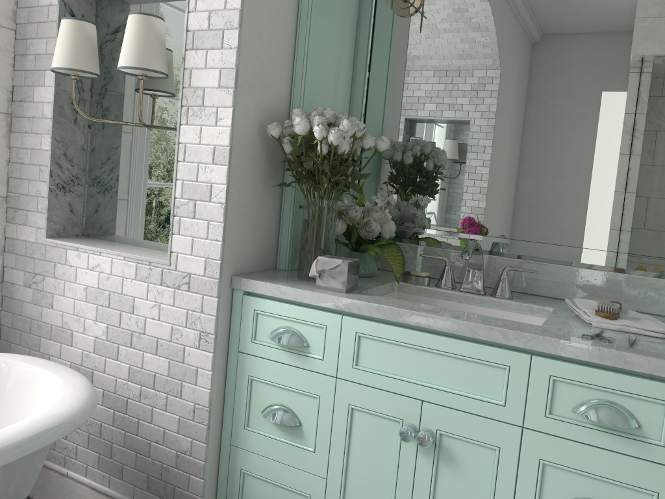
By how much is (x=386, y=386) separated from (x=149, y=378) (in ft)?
3.10

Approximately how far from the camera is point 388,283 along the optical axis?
225 centimetres

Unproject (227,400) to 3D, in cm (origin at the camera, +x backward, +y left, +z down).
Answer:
(-213, 39, 65)

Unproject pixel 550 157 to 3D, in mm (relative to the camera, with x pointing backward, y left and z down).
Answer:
(-2266, -858, -267)

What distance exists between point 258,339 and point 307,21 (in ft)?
4.05

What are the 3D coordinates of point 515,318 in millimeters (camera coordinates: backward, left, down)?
(-2114, -671, 343)

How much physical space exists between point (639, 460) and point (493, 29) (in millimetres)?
1657

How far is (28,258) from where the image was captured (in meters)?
2.51

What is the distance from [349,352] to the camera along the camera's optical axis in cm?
189

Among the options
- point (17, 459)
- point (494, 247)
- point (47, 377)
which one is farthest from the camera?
point (494, 247)

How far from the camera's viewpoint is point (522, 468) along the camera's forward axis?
164 cm

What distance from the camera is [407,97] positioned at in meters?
2.53

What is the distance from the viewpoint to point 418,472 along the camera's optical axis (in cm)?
179

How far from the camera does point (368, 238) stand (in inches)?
89.2

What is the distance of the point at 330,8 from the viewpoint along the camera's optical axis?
7.83ft

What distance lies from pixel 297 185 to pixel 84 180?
101cm

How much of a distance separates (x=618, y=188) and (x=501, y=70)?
0.65 metres

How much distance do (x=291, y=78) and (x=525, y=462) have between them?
1.59 meters

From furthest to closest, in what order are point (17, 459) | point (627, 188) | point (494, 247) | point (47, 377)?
point (494, 247), point (627, 188), point (47, 377), point (17, 459)

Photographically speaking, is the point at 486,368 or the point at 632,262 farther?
the point at 632,262

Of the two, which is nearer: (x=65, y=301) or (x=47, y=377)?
(x=47, y=377)

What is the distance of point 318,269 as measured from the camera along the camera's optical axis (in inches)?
77.8
